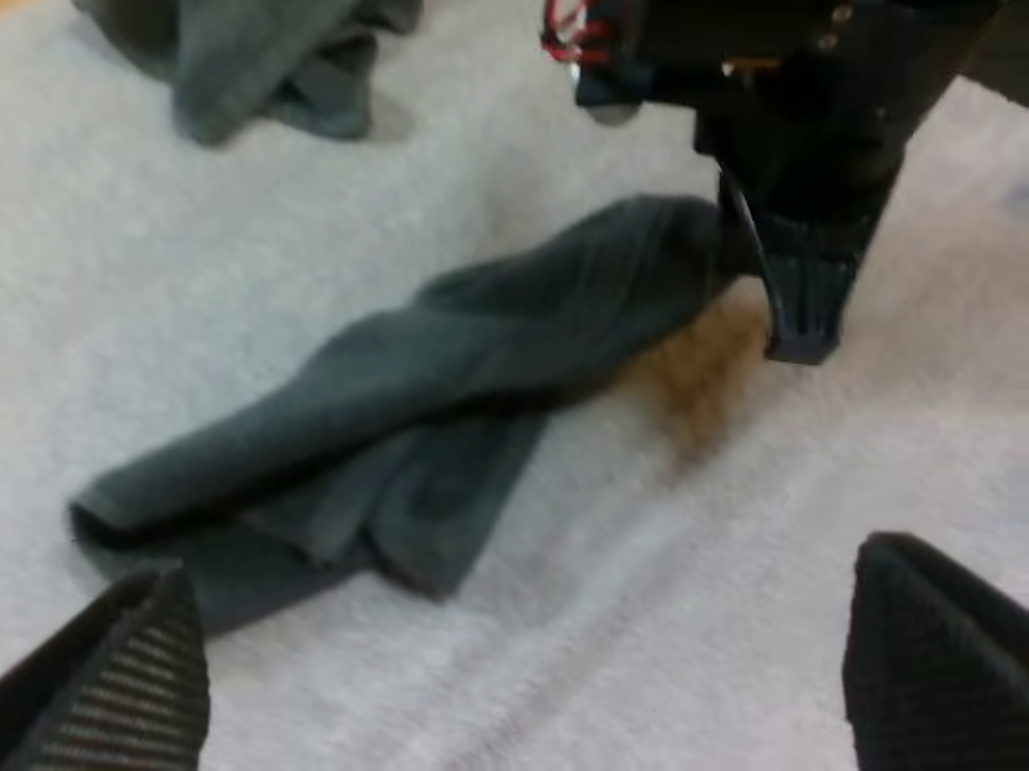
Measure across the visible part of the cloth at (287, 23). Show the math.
True size ≈ 17.8 cm
Endpoints: (96, 23), (416, 23)
Size in pixels = 416 - 96 = 320 px
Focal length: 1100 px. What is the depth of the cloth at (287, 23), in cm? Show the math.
Depth = focal length * true size / size in pixels = 1100 * 17.8 / 320 = 61.2 cm
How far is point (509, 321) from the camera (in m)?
0.485
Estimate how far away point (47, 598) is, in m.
0.416
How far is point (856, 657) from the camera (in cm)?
9.9
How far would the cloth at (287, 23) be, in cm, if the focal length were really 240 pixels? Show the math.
Depth = focal length * true size / size in pixels = 240 * 17.8 / 320 = 13.3 cm
